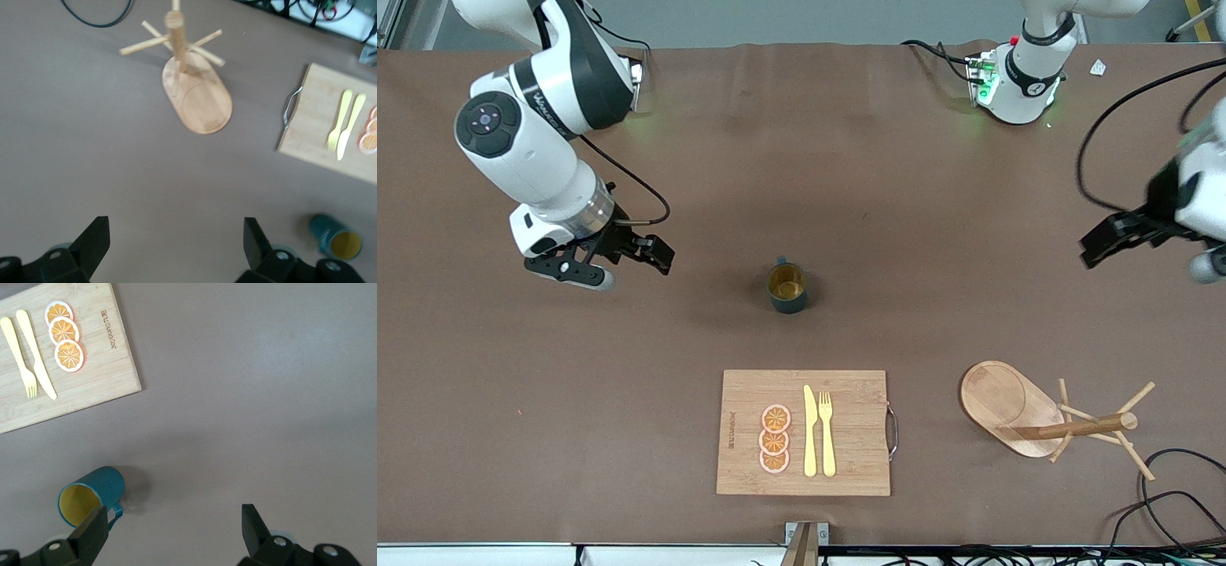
Query: How much lateral travel brings the tool tip in line with the cutting board near <112, 327>?
[1] right 126 millimeters [2] left 126 millimeters
Result: [2] left 126 millimeters
Query: Please report the distance between the lens and the cutting board near <112, 327>.
[1] 605 millimeters [2] 904 millimeters [3] 405 millimeters [4] 1350 millimeters
Result: [3] 405 millimeters
